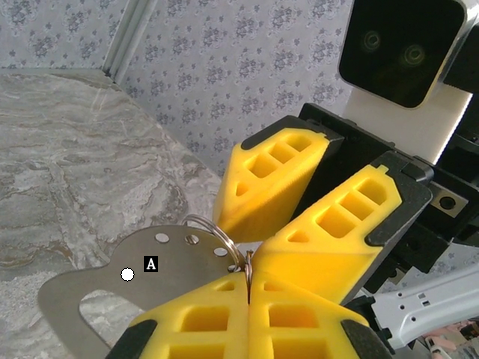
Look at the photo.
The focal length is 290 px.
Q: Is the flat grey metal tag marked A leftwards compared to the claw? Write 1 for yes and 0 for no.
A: 1
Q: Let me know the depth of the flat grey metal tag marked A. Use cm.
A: 10.1
